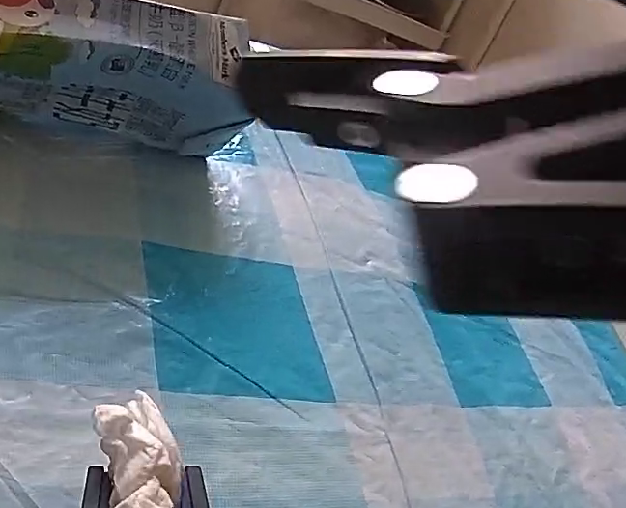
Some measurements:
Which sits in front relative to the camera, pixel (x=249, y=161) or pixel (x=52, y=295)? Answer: pixel (x=52, y=295)
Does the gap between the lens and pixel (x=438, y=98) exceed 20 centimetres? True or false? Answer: False.
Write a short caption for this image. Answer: Gripper holding a crumpled whitish item
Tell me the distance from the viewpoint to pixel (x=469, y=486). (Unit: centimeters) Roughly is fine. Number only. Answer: 18
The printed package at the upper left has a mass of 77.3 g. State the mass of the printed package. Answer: The printed package has a mass of 77.3 g.
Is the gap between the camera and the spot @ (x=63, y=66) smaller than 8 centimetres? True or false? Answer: False.
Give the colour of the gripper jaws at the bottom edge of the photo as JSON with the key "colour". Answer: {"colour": "black"}
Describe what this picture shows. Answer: A small gripper holds a crumpled whitish cloth or tissue above a checked plastic sheet, with a printed package at the upper left and a blurry black mechanical part at the right.
